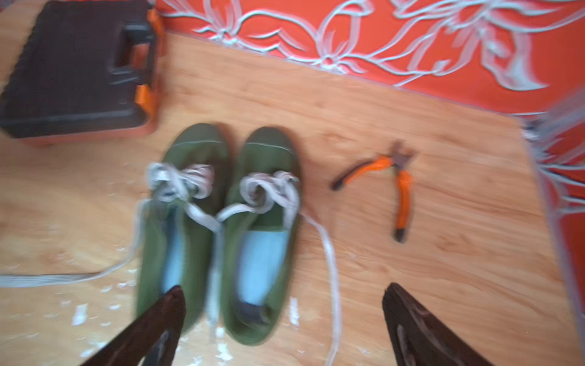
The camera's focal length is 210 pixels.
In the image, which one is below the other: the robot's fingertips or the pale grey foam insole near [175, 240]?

the robot's fingertips

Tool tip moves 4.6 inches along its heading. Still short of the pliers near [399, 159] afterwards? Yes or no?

yes

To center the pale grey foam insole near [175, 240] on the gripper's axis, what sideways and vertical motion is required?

left: 5.0 inches, down: 3.0 inches

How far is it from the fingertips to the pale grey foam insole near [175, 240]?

about 7.4 inches

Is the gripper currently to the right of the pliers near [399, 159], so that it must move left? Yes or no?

no

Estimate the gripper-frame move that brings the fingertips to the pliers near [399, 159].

right: 7.4 inches, down: 1.5 inches, forward: 10.3 inches

